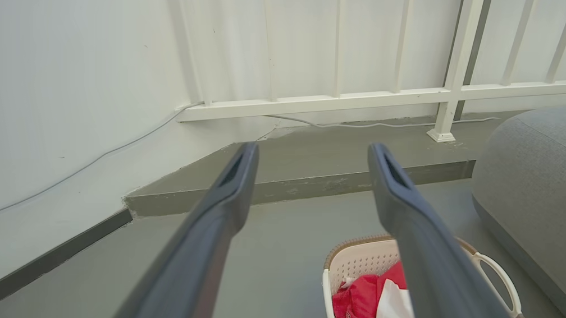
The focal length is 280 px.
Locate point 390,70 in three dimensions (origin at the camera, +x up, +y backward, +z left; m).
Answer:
(0.341, -1.004, -0.412)

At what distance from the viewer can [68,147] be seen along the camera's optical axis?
24.10 inches

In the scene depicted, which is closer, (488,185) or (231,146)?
(488,185)

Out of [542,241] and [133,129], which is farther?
[133,129]

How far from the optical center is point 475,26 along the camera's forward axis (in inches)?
28.29

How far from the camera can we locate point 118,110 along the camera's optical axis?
2.165 feet

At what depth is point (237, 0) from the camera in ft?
2.58

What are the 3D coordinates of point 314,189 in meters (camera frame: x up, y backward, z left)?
(-0.088, -0.808, -0.092)

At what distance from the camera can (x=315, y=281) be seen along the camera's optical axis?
1.996ft

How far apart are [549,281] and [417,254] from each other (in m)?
0.63

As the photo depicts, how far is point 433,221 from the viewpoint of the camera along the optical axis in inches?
2.77

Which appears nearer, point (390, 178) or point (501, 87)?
point (390, 178)

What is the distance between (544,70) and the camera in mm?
869

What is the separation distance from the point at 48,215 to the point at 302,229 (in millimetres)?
582

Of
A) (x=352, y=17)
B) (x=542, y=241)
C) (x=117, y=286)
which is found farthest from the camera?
(x=352, y=17)

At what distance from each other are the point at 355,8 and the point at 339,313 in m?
0.88

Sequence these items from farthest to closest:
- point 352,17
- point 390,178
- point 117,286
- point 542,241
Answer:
1. point 352,17
2. point 117,286
3. point 542,241
4. point 390,178

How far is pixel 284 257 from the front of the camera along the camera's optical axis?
0.66 m

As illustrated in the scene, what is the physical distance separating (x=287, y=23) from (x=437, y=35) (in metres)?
0.55

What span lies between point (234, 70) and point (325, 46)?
33.8 cm

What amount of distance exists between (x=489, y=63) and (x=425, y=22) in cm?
29.0

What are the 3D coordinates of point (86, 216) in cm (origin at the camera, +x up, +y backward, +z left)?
(-13.9, -70.1, 47.9)

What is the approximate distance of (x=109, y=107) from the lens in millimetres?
643
